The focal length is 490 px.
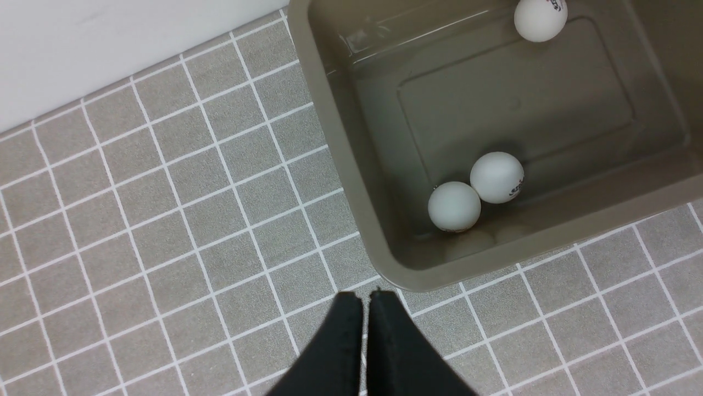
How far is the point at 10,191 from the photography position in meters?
0.43

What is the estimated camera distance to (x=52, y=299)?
0.42 meters

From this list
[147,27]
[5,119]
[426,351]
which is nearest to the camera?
[426,351]

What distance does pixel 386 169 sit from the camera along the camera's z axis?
1.351ft

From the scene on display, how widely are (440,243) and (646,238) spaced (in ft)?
0.54

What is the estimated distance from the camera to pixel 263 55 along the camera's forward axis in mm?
433

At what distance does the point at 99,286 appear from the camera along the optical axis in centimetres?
41.9

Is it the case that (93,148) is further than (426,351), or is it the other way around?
(93,148)

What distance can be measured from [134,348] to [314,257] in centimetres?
16.7

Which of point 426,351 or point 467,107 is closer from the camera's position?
point 426,351

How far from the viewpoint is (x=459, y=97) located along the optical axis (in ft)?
1.36

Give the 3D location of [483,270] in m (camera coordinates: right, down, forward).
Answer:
(0.081, 0.042, 0.311)

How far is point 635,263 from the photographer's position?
392 millimetres

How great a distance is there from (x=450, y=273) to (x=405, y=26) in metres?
0.21

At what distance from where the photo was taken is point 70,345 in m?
0.41

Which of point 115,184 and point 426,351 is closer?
point 426,351

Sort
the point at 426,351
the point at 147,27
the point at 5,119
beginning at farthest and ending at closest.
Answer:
the point at 5,119, the point at 147,27, the point at 426,351

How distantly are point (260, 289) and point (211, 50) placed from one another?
212 mm

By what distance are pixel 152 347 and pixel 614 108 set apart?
425mm

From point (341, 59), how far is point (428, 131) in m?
0.09

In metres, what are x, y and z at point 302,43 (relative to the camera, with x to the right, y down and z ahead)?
(-0.035, -0.108, 0.336)

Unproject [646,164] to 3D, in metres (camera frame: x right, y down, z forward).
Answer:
(0.232, -0.031, 0.397)

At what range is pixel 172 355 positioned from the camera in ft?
1.34
